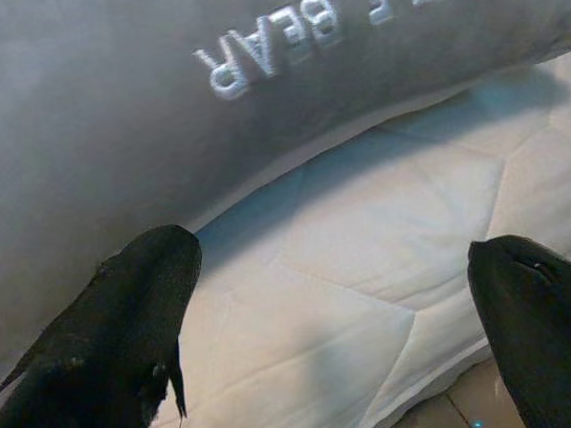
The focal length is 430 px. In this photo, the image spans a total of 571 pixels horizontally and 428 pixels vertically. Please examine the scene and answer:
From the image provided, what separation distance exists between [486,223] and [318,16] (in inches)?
6.61

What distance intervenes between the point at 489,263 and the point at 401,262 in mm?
175

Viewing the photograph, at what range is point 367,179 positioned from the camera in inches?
10.69

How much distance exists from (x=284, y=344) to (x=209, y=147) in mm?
134

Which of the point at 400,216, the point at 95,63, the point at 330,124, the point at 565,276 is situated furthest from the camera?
the point at 400,216

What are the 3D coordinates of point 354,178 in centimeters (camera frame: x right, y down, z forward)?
(4.4, -2.3, 27.2)

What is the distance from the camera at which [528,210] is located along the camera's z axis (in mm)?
268

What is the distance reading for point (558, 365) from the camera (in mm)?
69

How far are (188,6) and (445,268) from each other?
0.204 m

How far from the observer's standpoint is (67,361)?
0.058 metres

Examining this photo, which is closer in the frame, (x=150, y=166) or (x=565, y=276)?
(x=565, y=276)

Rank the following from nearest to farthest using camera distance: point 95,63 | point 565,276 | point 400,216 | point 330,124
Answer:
point 565,276 < point 95,63 < point 330,124 < point 400,216

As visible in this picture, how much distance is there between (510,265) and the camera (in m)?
0.085

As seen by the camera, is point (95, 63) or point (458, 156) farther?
point (458, 156)

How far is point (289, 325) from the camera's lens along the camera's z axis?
261mm

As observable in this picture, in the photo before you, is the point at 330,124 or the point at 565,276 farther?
the point at 330,124

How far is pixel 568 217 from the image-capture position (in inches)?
10.64

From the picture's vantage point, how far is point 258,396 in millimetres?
260

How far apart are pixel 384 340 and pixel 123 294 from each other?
0.226 metres

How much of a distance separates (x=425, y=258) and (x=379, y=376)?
0.271ft

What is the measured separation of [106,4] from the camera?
0.173 meters

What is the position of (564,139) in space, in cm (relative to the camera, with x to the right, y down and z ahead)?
(17.8, -4.8, 27.0)

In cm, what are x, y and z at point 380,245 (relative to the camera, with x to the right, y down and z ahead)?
(5.9, 2.0, 26.5)
